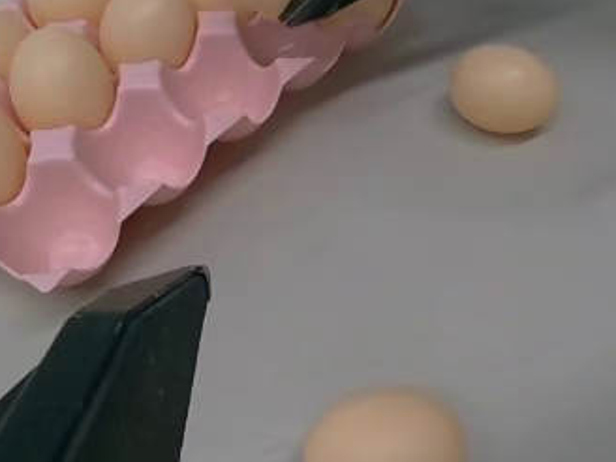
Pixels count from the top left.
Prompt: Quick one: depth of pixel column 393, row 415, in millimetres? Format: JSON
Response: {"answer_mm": 210}

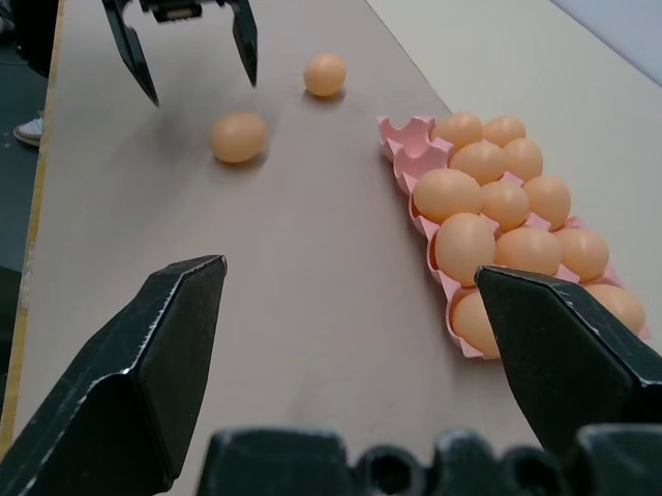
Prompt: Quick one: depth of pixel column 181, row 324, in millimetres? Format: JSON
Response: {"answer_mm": 71}

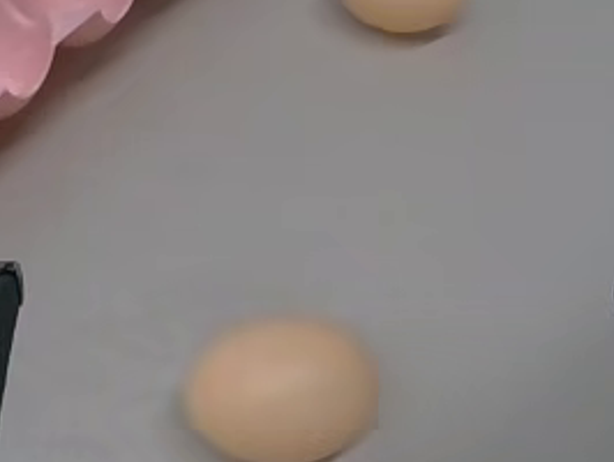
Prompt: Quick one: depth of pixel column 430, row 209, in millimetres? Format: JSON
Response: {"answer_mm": 296}

